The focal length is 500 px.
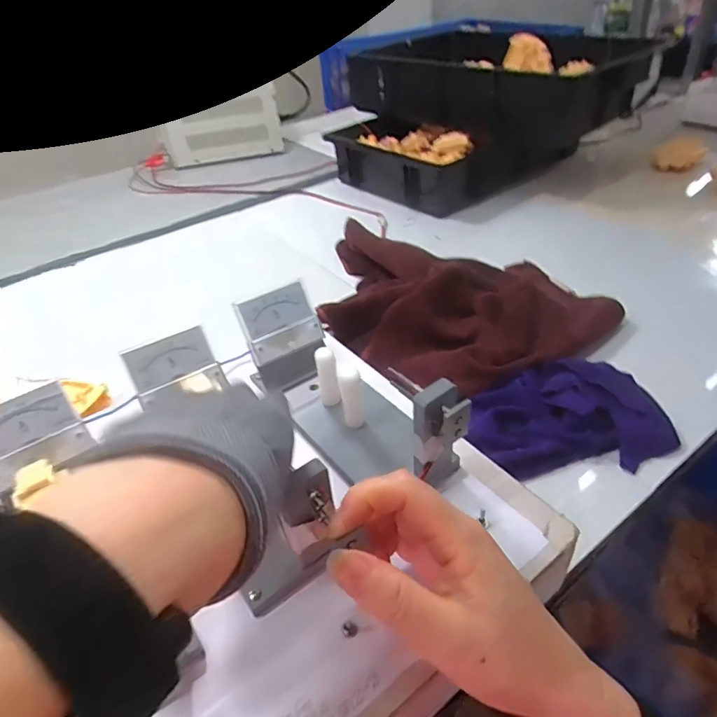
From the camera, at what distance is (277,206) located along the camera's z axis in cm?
90.7

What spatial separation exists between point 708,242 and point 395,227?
2.623 feet

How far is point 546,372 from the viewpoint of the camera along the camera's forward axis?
0.48 metres

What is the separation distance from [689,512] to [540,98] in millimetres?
770

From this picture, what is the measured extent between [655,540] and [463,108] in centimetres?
83.1

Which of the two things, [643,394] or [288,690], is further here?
[643,394]

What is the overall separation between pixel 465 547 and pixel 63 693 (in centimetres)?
17.0

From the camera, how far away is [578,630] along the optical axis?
786mm

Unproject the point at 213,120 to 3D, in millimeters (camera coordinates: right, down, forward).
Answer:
(-317, -523, 1091)

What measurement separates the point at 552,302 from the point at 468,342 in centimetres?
14.2

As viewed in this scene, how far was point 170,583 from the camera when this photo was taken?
12.6cm

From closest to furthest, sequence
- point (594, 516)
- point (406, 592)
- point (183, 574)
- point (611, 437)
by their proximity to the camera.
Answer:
point (183, 574) < point (406, 592) < point (594, 516) < point (611, 437)

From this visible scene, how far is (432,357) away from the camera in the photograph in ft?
1.72

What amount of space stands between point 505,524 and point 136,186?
1027 mm

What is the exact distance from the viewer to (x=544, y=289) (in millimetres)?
615

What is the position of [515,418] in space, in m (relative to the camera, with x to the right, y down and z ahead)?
(0.146, 0.056, 0.462)

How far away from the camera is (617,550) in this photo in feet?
2.80

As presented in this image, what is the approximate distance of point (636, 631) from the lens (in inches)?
30.94

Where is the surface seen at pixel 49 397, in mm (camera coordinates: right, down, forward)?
(-208, 26, 335)

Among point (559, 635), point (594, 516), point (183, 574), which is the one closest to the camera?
point (183, 574)

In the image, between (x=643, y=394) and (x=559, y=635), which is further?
(x=643, y=394)

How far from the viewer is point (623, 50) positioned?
2.976 feet

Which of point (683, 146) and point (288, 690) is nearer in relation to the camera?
point (288, 690)
